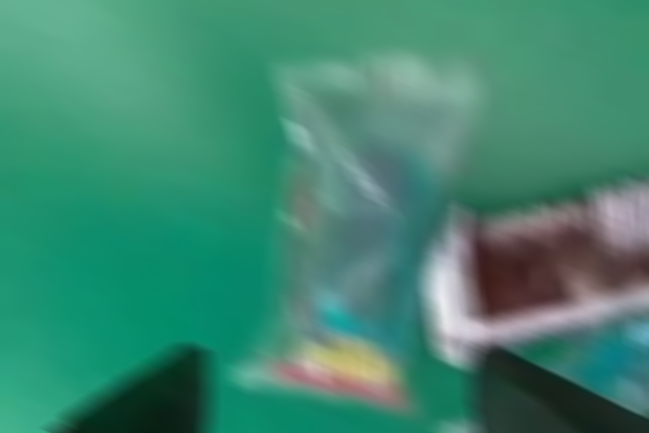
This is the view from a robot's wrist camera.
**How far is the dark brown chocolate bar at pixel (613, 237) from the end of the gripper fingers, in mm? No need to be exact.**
~69 mm.

